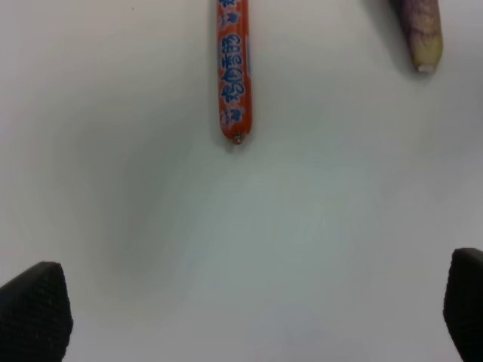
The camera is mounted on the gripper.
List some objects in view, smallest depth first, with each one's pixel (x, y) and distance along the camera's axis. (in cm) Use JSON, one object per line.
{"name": "purple eggplant", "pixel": [420, 19], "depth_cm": 36.4}
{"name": "red sausage", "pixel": [234, 66], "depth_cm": 37.6}

